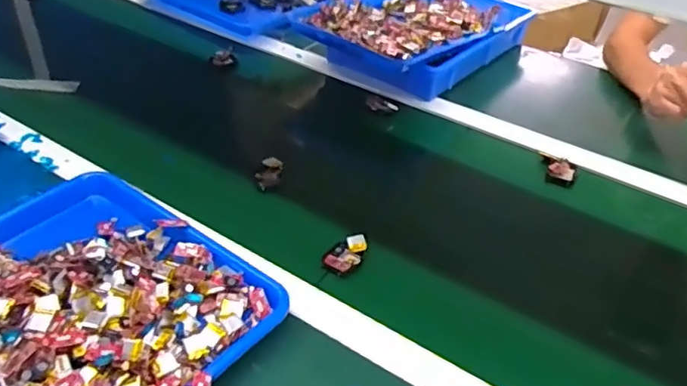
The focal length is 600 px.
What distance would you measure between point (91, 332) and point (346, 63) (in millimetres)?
629

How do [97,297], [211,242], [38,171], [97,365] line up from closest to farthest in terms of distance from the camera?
1. [97,365]
2. [97,297]
3. [211,242]
4. [38,171]

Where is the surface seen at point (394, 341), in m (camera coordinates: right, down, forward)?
(0.053, 0.151, 0.608)

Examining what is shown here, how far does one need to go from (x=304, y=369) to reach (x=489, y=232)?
14.48 inches

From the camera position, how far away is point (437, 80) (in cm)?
90.4

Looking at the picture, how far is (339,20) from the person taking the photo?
940 mm

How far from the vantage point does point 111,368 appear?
51.4 cm

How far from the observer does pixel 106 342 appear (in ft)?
1.703

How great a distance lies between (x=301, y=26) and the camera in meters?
0.919

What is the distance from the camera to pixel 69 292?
0.552 m

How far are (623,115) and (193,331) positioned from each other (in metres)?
0.732

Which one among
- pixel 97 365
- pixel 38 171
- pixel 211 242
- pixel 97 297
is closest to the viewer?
pixel 97 365

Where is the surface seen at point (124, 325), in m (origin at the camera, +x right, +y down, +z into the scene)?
(-0.201, 0.122, 0.559)

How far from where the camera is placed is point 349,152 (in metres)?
1.132

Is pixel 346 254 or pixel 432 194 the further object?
pixel 432 194

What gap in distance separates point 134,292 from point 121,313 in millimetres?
23

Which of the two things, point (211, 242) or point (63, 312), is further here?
point (211, 242)

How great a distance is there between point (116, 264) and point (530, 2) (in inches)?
94.68

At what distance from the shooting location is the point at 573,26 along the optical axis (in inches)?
94.16

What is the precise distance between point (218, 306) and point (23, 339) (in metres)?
0.165

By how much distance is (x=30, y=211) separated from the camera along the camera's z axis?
2.222ft

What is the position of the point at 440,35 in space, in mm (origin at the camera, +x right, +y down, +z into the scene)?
(149, -241, 906)

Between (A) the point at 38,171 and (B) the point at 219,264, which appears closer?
(B) the point at 219,264
